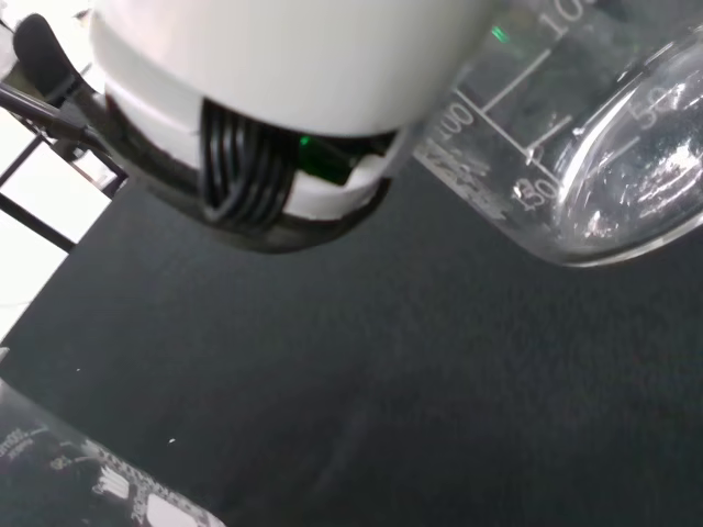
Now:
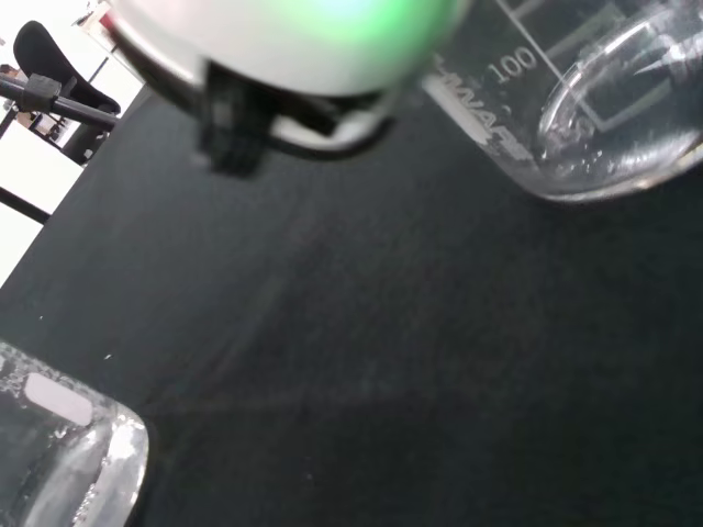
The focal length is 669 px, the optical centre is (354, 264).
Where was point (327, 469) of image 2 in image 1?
out of view
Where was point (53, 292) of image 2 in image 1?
[90, 343]
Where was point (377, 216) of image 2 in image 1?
[476, 368]
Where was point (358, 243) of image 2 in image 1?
[458, 392]
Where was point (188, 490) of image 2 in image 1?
out of view
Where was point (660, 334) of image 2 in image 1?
out of view
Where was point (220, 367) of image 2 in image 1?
[311, 489]
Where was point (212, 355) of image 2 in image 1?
[300, 473]
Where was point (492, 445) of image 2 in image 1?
out of view
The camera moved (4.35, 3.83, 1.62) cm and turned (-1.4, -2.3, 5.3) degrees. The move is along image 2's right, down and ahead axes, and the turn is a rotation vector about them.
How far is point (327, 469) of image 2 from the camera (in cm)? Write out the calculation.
In image 1: out of view, so can't triangulate
Depth ≈ 14.6 cm
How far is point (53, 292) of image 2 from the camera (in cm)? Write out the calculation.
In image 1: (90, 343)
Lens distortion: small
Without the rotation = (90, 343) rotated by (1.4, 2.3, -5.3) degrees = (129, 348)
Disparity in x = 129 - 53 = 76 px
Pixels from centre = 129 - 354 = -225 px
Depth = (focal length · move right - pixels from centre · move ahead) / disparity = (669 · 4.35 - (-225) · 1.62) / 76 = (2910.15 - (-364.5)) / 76 = 3274.65 / 76 = 43.1 cm
